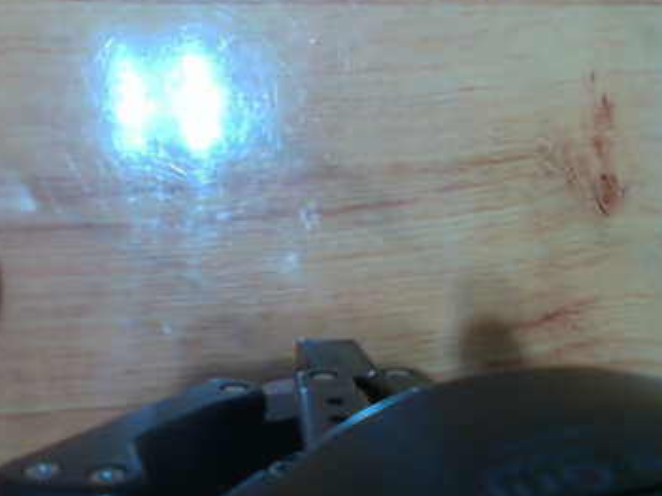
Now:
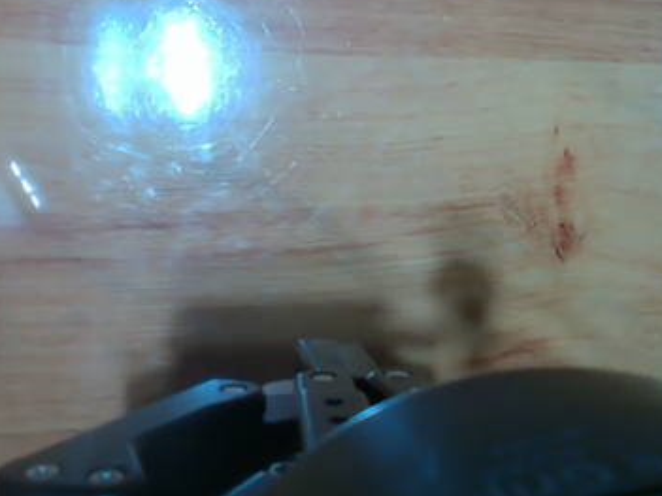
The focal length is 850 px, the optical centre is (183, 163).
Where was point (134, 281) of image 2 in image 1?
[151, 248]
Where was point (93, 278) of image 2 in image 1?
[107, 244]
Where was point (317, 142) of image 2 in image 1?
[341, 96]
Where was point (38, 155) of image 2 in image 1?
[48, 117]
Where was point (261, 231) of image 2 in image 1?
[283, 191]
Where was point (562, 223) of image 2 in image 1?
[604, 175]
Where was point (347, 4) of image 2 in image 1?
out of view
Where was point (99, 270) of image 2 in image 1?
[112, 236]
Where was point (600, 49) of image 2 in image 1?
out of view
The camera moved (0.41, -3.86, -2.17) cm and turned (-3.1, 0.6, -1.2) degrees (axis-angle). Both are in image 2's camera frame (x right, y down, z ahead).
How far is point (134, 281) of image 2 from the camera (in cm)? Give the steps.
In image 1: (151, 248)
Lens distortion: small
Without the rotation = (151, 248) rotated by (3.1, -0.6, 1.2) degrees = (141, 201)
Shift in y = 201 - 281 = -80 px
Pixels from centre = 201 - 163 = 38 px
Depth = (focal length · move down - pixels from centre · move ahead) / shift = (850 · (-3.86) - 38 · (-2.17)) / (-80) = (-3281 - (-82.46)) / (-80) = -3198.54 / (-80) = 40.0 cm
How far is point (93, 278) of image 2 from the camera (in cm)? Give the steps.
In image 1: (107, 244)
Lens distortion: small
Without the rotation = (107, 244) rotated by (3.1, -0.6, 1.2) degrees = (97, 196)
Shift in y = 196 - 278 = -82 px
Pixels from centre = 196 - 163 = 33 px
Depth = (focal length · move down - pixels from centre · move ahead) / shift = (850 · (-3.86) - 33 · (-2.17)) / (-82) = (-3281 - (-71.61)) / (-82) = -3209.39 / (-82) = 39.1 cm
